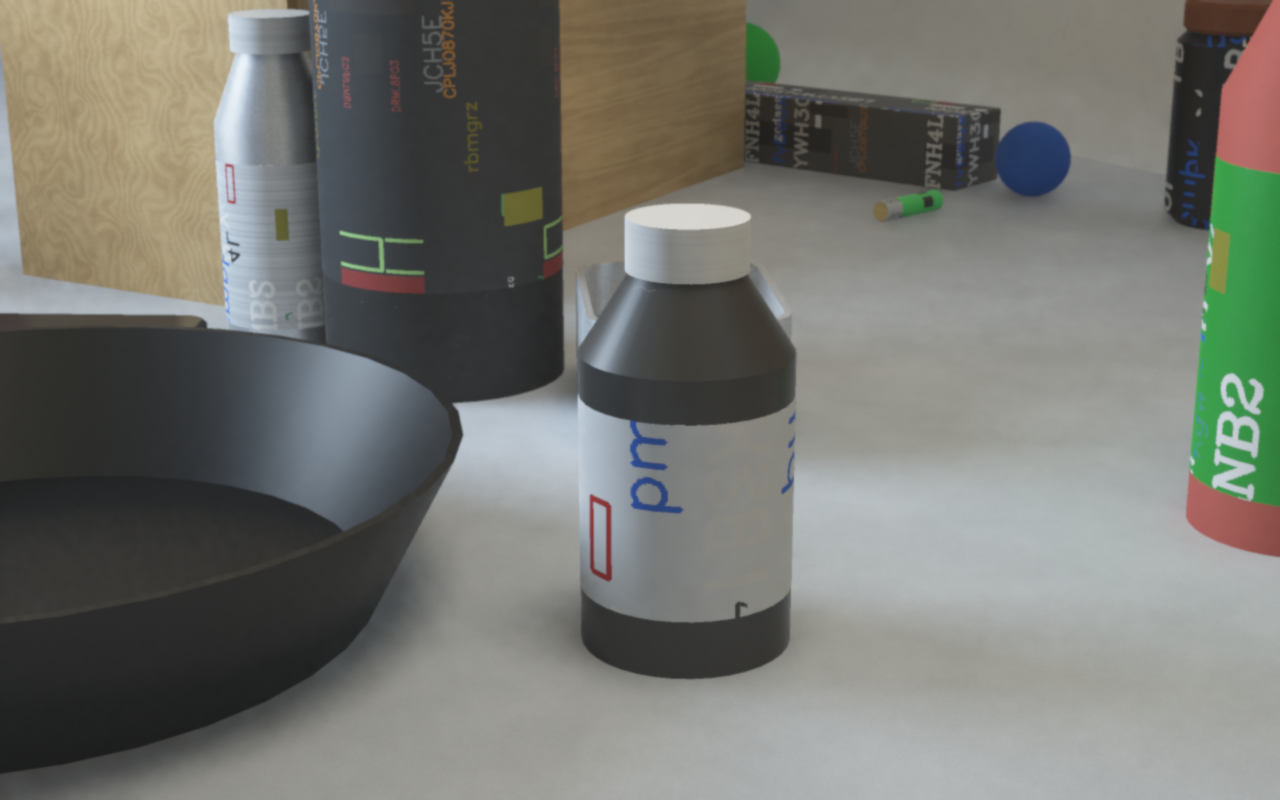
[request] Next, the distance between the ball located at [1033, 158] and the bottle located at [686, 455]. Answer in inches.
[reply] 24.1 inches
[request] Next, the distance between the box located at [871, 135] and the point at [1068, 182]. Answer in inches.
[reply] 4.4 inches
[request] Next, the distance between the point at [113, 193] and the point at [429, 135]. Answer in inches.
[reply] 9.2 inches
